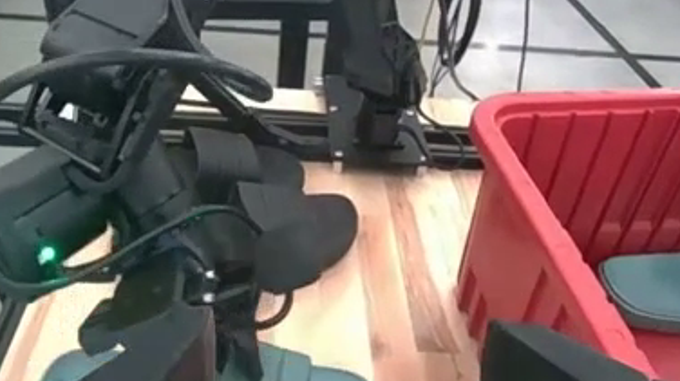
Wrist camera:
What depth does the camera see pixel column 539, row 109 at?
50.7 centimetres
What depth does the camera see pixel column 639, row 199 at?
58.6 centimetres
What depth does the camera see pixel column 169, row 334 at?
8.7 centimetres
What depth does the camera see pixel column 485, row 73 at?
294.2 centimetres
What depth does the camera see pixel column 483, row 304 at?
52.9 centimetres
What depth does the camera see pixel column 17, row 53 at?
261.8 centimetres
